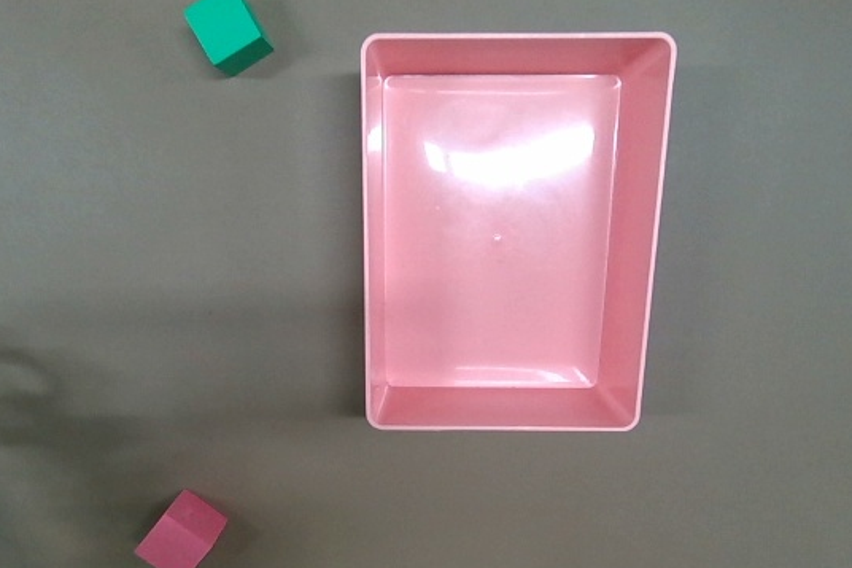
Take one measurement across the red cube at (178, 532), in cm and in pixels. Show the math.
Physical size: about 6.2 cm
Edges: (159, 517), (206, 555)
Apparent size = sqrt((206 - 159)^2 + (555 - 517)^2) = 60 px
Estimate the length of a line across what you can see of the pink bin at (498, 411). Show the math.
Physical size: about 32.8 cm
Edges: (518, 35), (518, 430)
Apparent size = 430 - 35 = 395 px
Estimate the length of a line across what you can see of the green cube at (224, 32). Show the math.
Physical size: about 5.1 cm
Edges: (201, 46), (253, 15)
Apparent size = sqrt((253 - 201)^2 + (46 - 15)^2) = 61 px
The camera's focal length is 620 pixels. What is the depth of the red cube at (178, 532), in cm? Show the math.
Depth = focal length * physical size / apparent size = 620 * 6.2 / 60 = 64.1 cm
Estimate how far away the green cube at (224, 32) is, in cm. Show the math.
Depth = focal length * physical size / apparent size = 620 * 5.1 / 61 = 51.8 cm
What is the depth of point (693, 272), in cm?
60.3
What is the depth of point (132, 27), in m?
0.558
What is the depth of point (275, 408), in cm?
65.5
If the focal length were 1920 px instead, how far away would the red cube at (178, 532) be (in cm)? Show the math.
Depth = focal length * physical size / apparent size = 1920 * 6.2 / 60 = 198.4 cm
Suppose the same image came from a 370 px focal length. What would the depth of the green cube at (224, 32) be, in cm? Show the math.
Depth = focal length * physical size / apparent size = 370 * 5.1 / 61 = 30.9 cm
